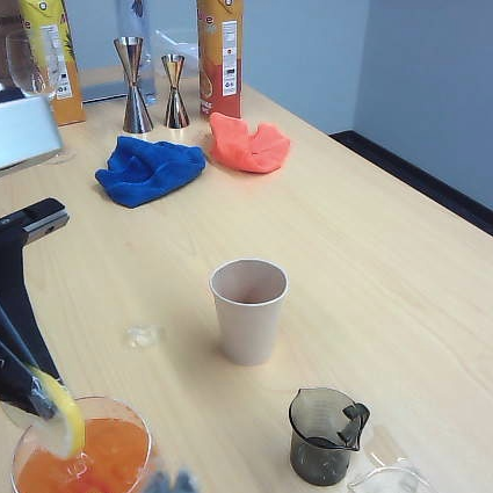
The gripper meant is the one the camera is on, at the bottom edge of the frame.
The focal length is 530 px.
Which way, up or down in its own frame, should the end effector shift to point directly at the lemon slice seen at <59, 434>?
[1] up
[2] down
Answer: [2]
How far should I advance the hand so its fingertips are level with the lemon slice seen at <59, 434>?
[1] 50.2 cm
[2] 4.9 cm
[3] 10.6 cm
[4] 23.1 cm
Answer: [3]
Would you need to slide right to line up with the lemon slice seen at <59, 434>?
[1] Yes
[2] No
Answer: [2]
